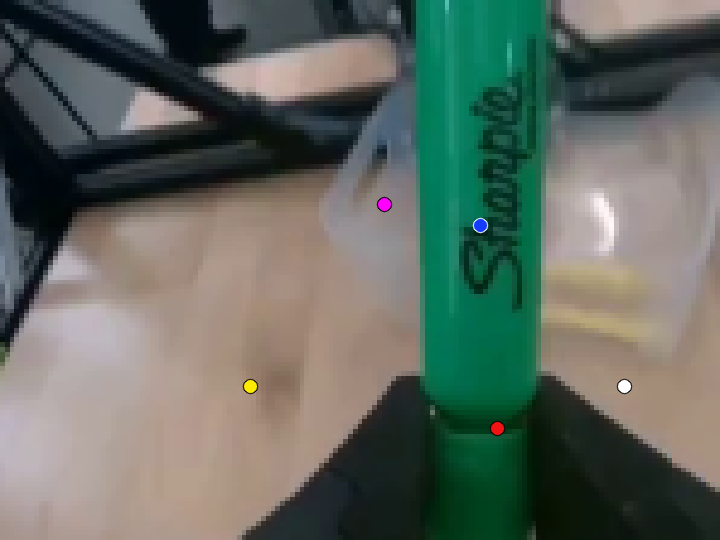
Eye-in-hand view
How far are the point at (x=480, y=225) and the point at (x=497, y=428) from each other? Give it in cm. Approximately 2.8 cm.
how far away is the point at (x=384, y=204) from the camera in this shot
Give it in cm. It's about 43.0 cm away.
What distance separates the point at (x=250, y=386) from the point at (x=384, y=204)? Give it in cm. Estimated: 13.8 cm.
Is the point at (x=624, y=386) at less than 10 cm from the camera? nope
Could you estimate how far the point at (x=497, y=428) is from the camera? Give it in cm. Looks like 9.3 cm.
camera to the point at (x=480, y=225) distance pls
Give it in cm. The point at (x=480, y=225) sits about 9.0 cm away.
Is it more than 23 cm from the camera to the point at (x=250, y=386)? yep
